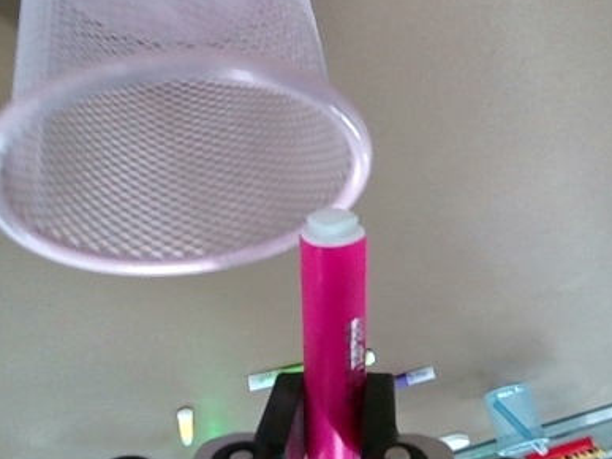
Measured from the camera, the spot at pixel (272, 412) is 14.4 cm away.
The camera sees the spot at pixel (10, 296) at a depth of 40.2 cm.
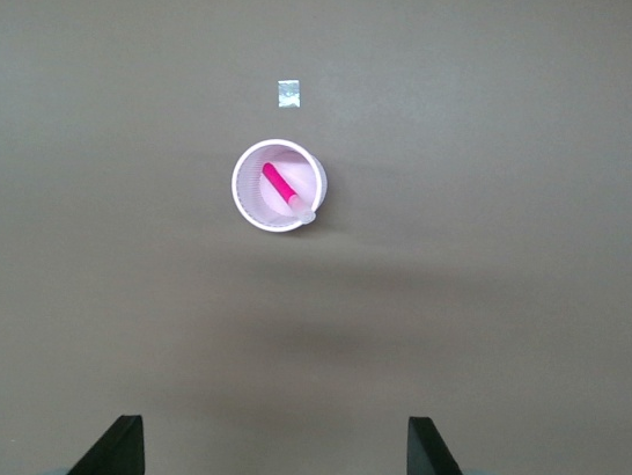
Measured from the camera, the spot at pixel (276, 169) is 52.5 cm away.
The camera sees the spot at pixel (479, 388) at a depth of 55.0 cm.
